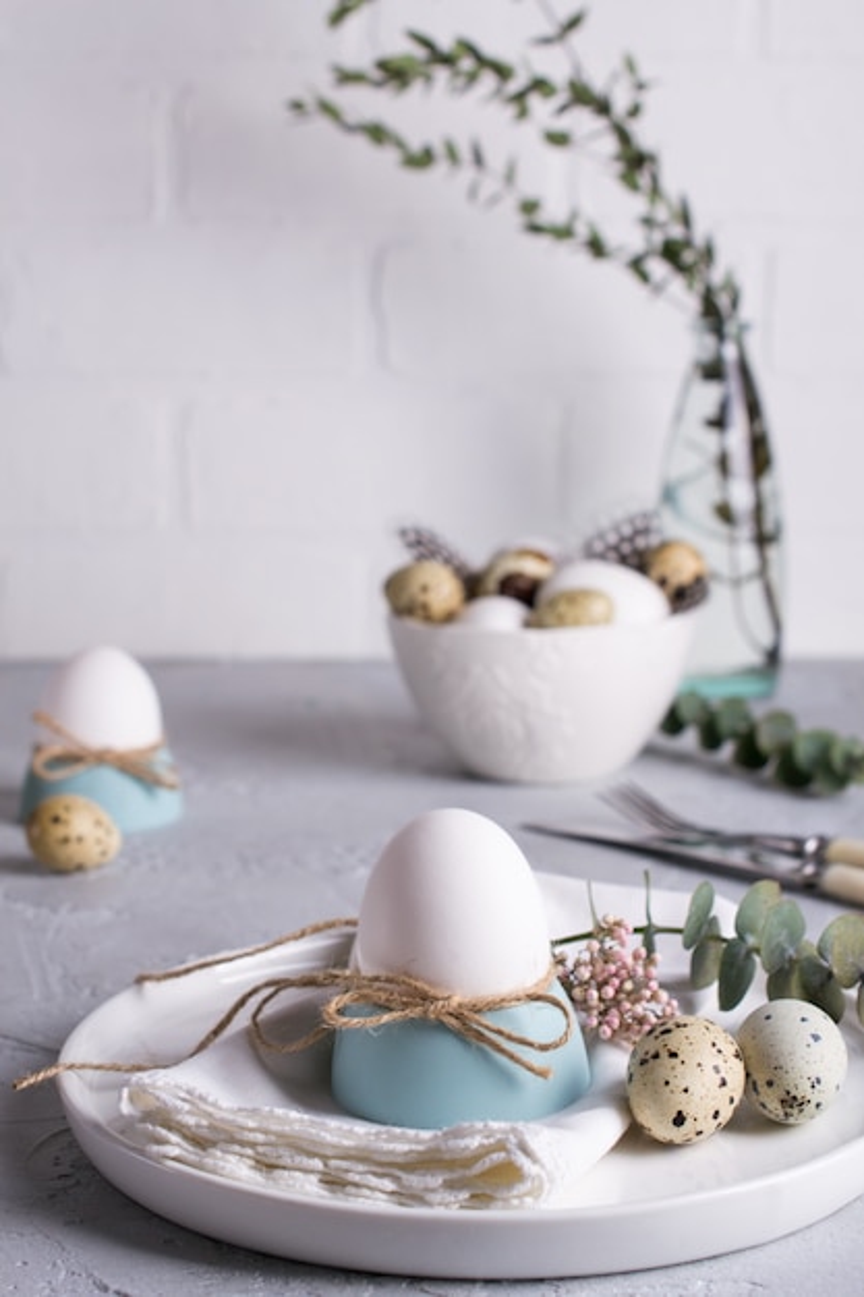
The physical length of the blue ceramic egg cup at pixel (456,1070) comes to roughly 62 millimetres.
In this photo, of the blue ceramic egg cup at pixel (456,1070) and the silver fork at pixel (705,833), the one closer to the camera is the blue ceramic egg cup.
